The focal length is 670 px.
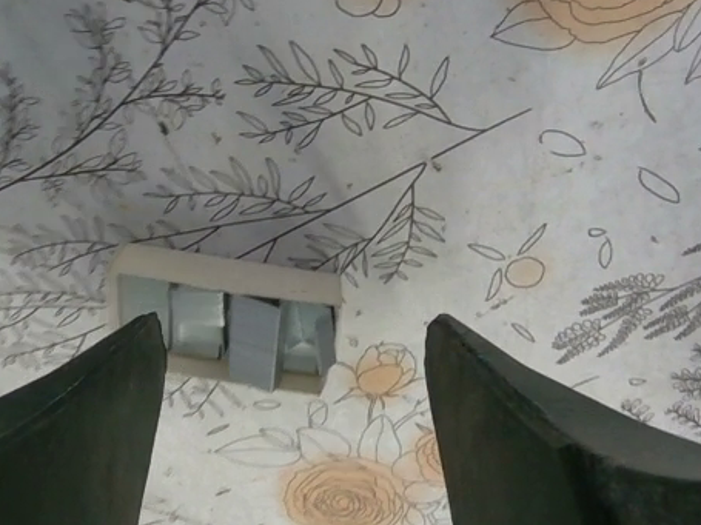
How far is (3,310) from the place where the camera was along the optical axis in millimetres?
173

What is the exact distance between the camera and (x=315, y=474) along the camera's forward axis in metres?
0.21

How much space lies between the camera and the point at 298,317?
15.9 centimetres

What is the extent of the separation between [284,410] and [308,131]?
0.281ft

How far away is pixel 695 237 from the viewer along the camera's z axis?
160 mm

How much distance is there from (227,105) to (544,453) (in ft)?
0.32

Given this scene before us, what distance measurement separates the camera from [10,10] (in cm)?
13.1

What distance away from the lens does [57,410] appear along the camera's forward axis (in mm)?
88

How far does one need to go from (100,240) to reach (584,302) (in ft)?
0.40

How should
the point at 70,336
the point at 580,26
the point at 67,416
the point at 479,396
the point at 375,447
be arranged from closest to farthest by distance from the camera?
the point at 67,416, the point at 479,396, the point at 580,26, the point at 70,336, the point at 375,447

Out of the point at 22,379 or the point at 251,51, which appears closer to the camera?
the point at 251,51

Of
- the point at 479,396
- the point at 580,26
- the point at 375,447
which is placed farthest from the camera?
the point at 375,447

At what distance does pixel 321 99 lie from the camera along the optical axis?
142 millimetres

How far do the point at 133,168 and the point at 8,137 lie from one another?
0.096 ft

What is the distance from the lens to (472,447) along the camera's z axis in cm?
11.3

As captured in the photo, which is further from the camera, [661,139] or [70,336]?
[70,336]

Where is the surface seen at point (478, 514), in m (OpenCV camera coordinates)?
(0.020, 0.041, 0.110)

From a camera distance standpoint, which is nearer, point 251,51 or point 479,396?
point 479,396

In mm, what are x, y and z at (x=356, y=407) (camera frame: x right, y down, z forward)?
(1, 41, 192)

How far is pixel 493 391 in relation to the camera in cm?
10.1

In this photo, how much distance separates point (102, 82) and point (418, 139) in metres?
0.07

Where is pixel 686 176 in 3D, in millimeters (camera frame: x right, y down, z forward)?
(73, -19, 152)

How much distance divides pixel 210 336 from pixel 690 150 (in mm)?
117
